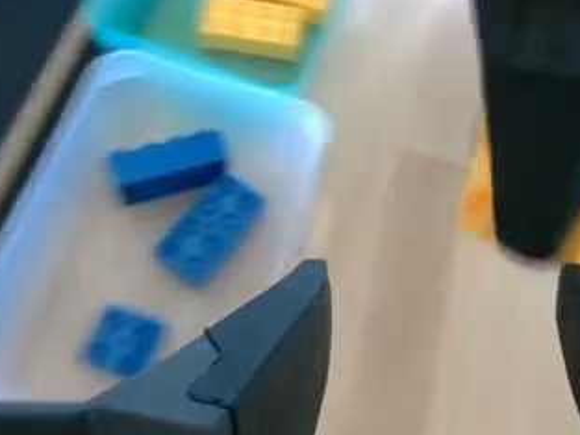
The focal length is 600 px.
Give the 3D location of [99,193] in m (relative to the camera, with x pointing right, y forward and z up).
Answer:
(-0.110, 0.377, 0.015)

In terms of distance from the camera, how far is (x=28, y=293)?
0.347 m

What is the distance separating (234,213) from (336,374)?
0.111 m

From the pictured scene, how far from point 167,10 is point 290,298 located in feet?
1.274

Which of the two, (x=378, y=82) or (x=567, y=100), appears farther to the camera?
(x=378, y=82)

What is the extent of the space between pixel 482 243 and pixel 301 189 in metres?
0.129

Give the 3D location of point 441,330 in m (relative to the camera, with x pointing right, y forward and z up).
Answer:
(0.095, 0.368, -0.071)

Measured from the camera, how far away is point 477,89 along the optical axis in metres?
0.442

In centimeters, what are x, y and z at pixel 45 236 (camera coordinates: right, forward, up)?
(-13.1, 35.5, -0.9)

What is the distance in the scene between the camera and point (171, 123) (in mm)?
391

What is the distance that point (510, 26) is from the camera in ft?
0.340

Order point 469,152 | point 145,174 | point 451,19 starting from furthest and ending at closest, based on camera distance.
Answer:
point 451,19 → point 469,152 → point 145,174

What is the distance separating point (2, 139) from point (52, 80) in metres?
0.422

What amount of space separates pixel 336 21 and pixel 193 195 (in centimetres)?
17.5

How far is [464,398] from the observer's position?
0.354 metres

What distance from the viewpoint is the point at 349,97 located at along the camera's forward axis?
0.426 metres

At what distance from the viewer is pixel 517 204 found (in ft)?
0.371

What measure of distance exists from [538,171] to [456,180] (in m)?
0.310

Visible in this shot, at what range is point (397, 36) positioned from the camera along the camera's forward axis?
453 mm

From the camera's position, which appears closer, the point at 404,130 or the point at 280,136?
the point at 280,136

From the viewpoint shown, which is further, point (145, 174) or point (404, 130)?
point (404, 130)

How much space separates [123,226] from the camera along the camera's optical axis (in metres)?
0.372

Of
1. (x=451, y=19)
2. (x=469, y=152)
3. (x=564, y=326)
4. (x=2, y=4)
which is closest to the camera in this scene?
(x=564, y=326)
